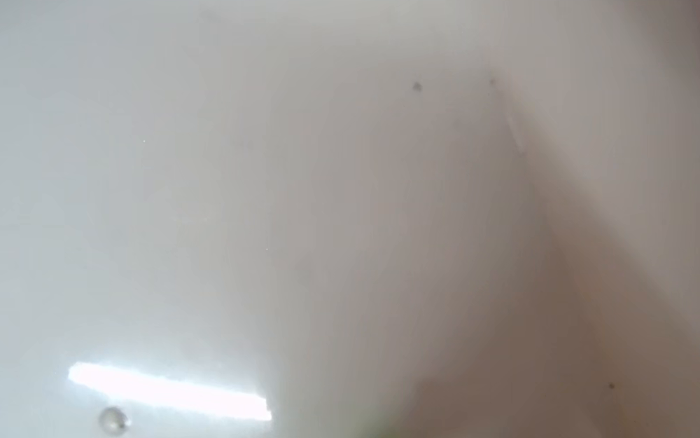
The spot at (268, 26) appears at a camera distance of 9 cm.
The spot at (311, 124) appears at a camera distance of 9 cm.
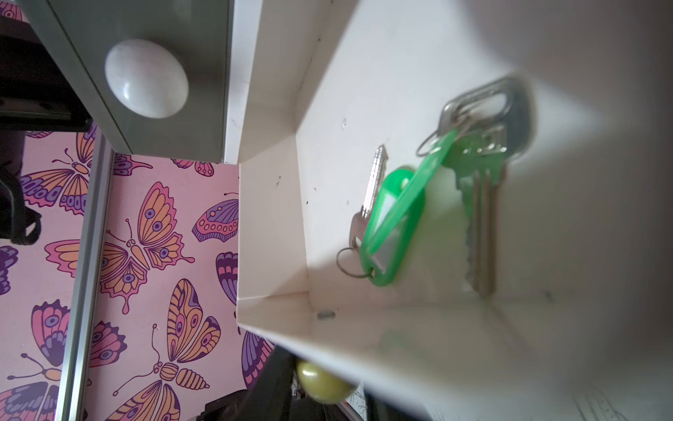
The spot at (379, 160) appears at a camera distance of 11 cm.
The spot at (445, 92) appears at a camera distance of 7 cm.
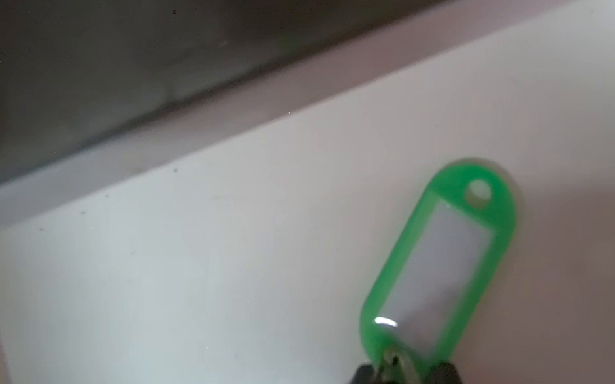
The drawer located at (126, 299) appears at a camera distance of 12 cm.
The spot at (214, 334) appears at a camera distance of 12 cm.
